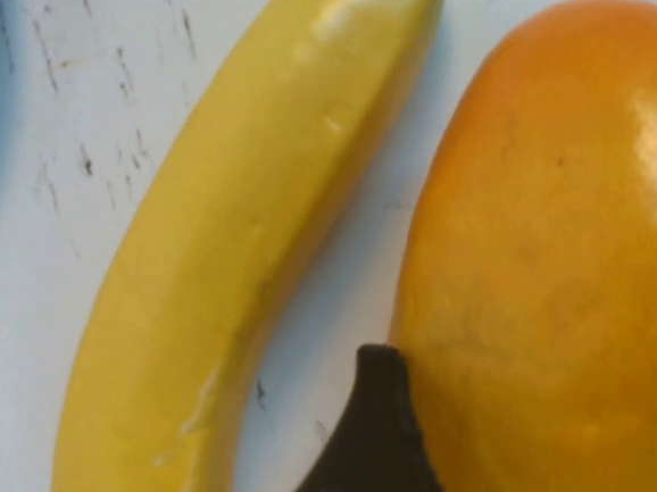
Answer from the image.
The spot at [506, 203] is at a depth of 9.6cm.
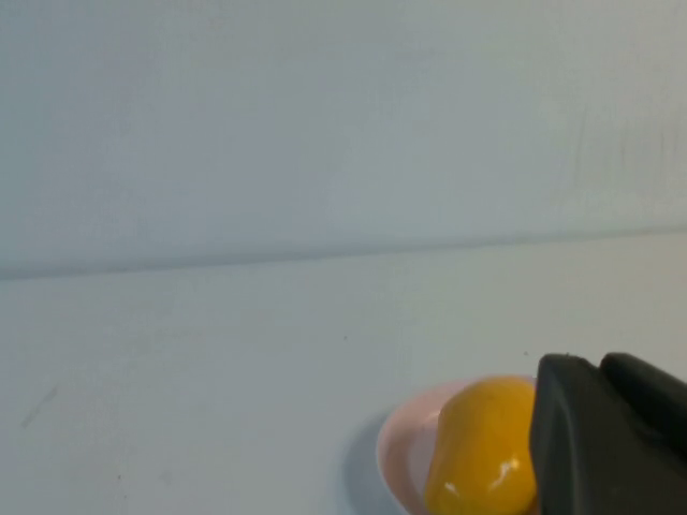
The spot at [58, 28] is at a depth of 64.1cm.
